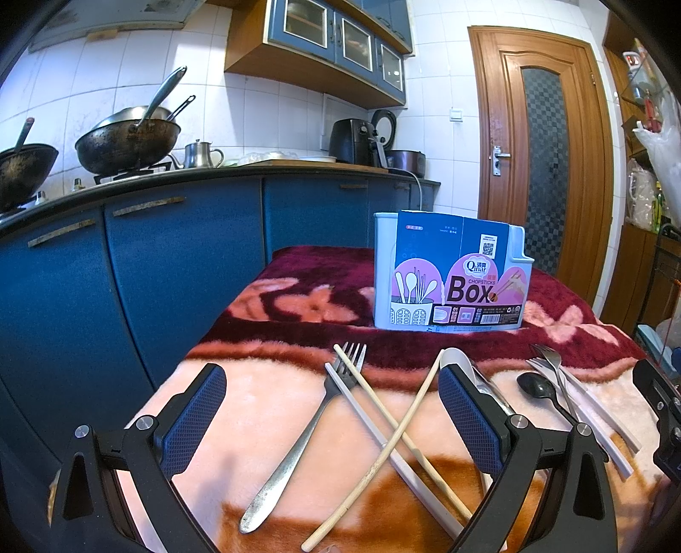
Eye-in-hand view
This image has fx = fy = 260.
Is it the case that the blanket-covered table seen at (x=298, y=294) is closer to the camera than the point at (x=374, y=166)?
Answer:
yes
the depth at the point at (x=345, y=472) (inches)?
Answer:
about 4.8 inches
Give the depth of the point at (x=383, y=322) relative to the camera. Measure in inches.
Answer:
about 10.7 inches
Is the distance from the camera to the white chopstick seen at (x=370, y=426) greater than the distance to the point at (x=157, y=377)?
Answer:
no
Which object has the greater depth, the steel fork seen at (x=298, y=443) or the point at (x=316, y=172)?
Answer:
the point at (x=316, y=172)
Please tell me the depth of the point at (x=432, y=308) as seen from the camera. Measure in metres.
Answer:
about 0.252 metres
